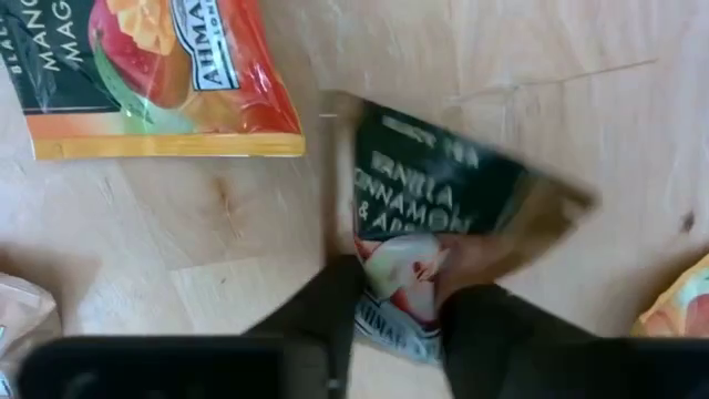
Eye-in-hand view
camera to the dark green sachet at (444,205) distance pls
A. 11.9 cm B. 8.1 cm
B. 8.1 cm
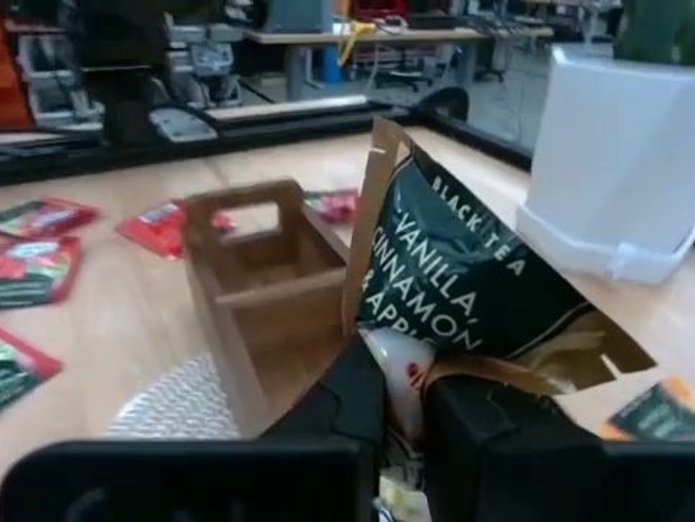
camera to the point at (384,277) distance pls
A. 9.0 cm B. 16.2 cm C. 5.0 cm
A. 9.0 cm
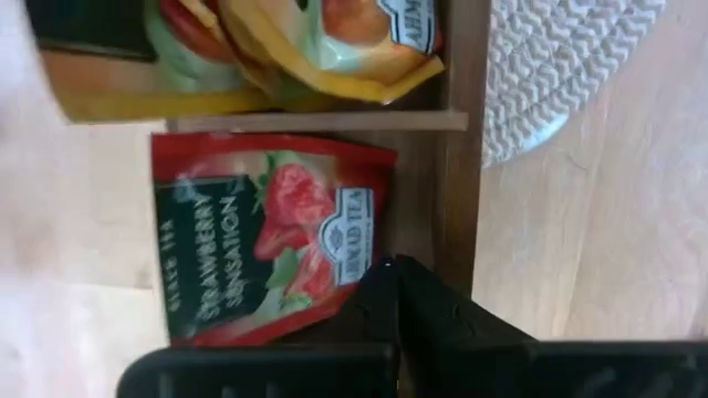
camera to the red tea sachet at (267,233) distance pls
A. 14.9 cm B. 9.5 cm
B. 9.5 cm
